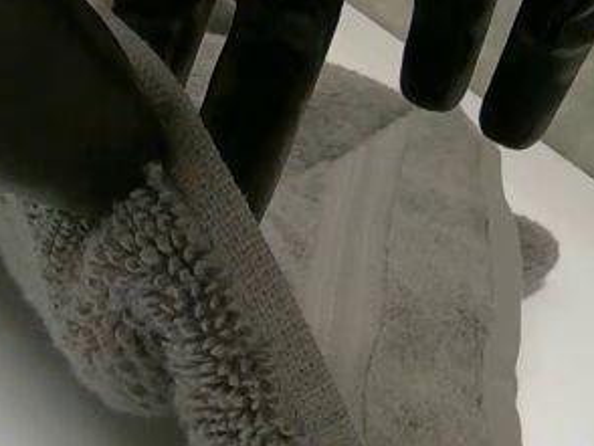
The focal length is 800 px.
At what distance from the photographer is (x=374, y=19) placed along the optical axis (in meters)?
0.829

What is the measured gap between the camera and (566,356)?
1.559 ft

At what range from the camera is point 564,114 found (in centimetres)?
72.6

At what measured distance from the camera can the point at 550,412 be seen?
429mm

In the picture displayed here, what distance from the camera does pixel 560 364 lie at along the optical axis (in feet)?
1.530
